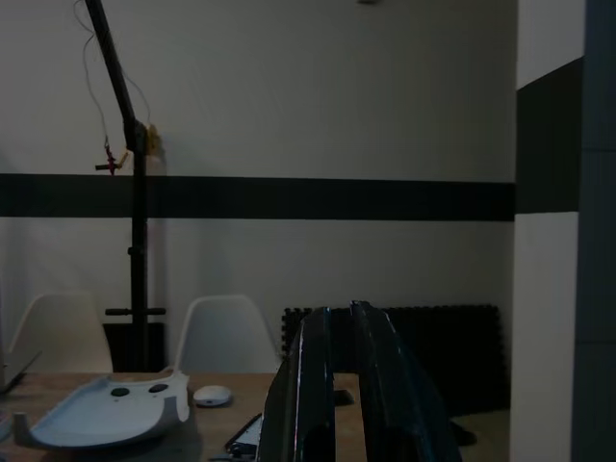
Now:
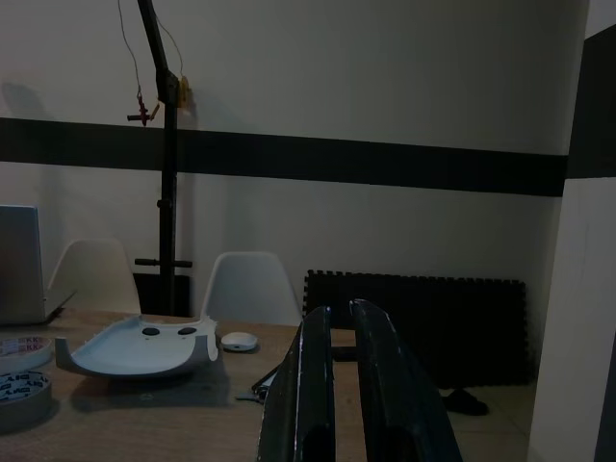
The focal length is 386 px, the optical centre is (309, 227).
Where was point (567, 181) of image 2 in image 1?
[517, 216]
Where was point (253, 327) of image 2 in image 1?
[227, 379]
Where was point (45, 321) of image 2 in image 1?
[5, 390]
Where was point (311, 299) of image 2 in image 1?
[289, 339]
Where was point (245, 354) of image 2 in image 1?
[219, 409]
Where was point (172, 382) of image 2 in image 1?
[142, 447]
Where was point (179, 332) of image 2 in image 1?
[150, 390]
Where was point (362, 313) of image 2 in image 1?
on the gripper
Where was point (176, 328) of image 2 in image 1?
[147, 386]
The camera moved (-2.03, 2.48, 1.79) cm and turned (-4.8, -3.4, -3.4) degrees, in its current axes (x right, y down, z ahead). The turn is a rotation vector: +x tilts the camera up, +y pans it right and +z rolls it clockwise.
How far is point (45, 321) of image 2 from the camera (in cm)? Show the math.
Same point in image 1: (5, 390)
Lens distortion: small
Corrected for the turn = (5, 390) rotated by (4.8, 3.4, 3.4) degrees = (41, 331)
Shift in y = 331 - 321 = 10 px
Pixels from centre = 331 - 227 = 104 px
Depth = (focal length * move down - pixels from centre * move ahead) / shift = (386 * 2.48 - 104 * 1.79) / 10 = (957.28 - 186.16) / 10 = 771.12 / 10 = 77.1 cm
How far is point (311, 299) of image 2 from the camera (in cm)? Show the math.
Same point in image 1: (289, 339)
Lens distortion: small
Corrected for the turn = (289, 339) rotated by (4.8, 3.4, 3.4) degrees = (307, 304)
Shift in y = 304 - 299 = 5 px, too small to triangulate
Depth: about 190.4 cm
